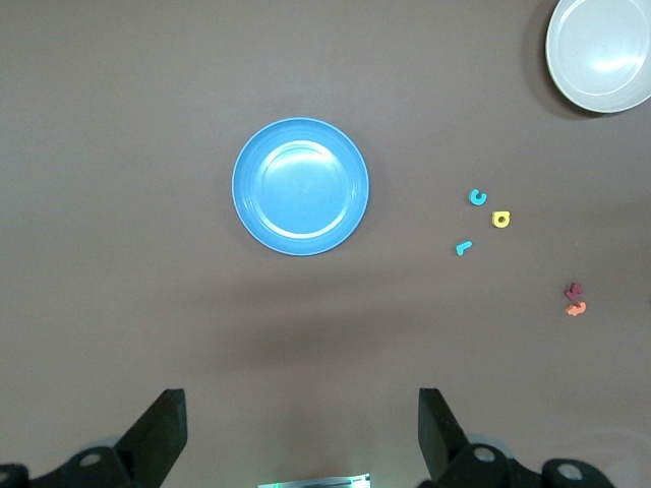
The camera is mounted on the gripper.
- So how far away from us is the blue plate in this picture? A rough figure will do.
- 58 centimetres
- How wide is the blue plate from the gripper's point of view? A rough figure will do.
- 20 centimetres
